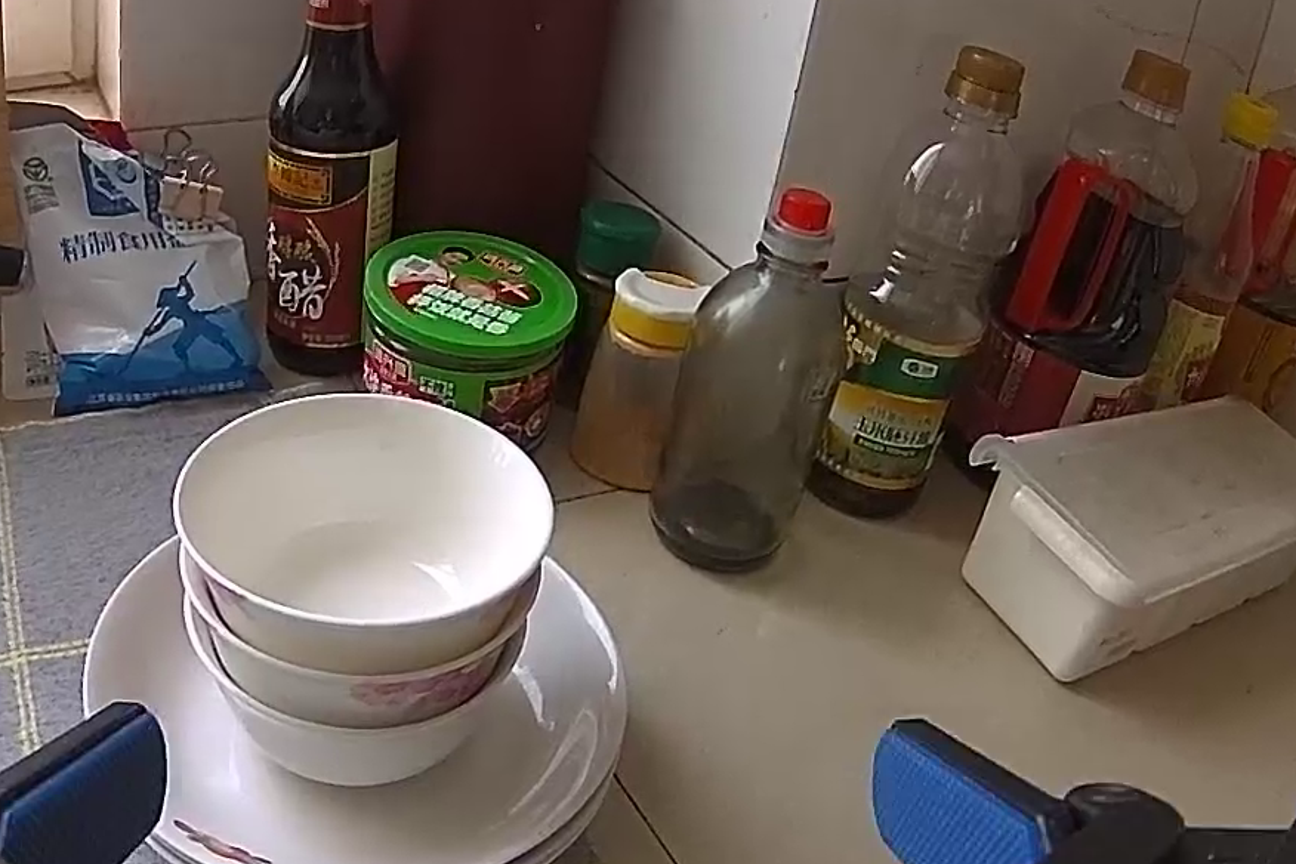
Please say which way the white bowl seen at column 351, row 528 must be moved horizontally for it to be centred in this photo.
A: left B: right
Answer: B
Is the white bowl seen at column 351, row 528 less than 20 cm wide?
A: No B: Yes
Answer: B
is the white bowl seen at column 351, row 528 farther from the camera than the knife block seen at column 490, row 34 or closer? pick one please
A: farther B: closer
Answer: B
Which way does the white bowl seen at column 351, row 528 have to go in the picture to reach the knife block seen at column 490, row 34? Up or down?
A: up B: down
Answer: A
